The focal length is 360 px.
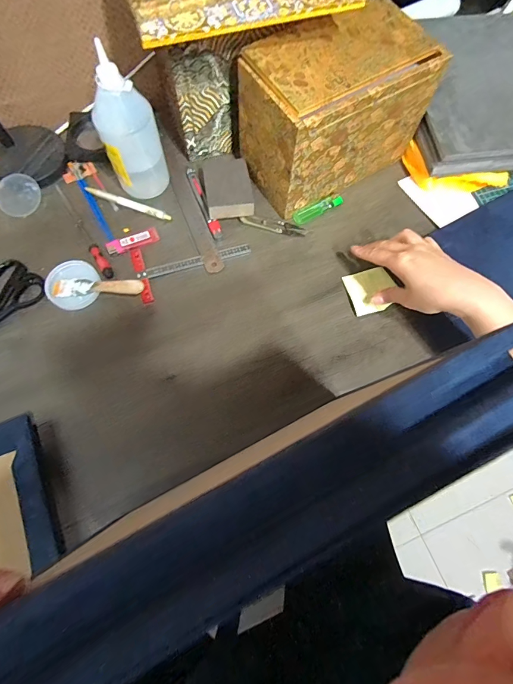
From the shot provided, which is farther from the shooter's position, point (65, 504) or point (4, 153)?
point (4, 153)

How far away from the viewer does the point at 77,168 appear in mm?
568

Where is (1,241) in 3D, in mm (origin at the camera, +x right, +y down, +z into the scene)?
(-375, -148, 523)

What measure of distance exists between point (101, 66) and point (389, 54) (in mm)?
342

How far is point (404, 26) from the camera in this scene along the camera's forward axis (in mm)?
456

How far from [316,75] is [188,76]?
0.166 metres

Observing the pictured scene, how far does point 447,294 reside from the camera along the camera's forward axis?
0.389 meters

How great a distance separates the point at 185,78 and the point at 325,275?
315 millimetres

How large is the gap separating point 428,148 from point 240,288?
0.359 meters

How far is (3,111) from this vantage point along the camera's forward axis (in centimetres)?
54.3

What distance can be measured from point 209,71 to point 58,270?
332 mm

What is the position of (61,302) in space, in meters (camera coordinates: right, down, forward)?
(-0.267, -0.054, 0.486)

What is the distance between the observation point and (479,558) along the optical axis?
1.041 meters

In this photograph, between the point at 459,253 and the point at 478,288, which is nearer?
the point at 478,288

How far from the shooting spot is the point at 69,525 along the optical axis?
0.403 meters

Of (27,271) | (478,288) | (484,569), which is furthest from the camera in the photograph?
(484,569)

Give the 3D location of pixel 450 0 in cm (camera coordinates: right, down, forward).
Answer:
(39.5, -69.7, 72.4)

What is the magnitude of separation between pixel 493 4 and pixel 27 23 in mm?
1091

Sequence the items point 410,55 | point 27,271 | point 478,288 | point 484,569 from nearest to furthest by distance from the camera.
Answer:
point 478,288 → point 410,55 → point 27,271 → point 484,569

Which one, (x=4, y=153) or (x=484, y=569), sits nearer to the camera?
(x=4, y=153)

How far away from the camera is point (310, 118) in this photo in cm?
40.6

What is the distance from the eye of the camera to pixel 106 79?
0.411 metres

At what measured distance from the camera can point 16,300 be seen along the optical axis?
0.488 meters
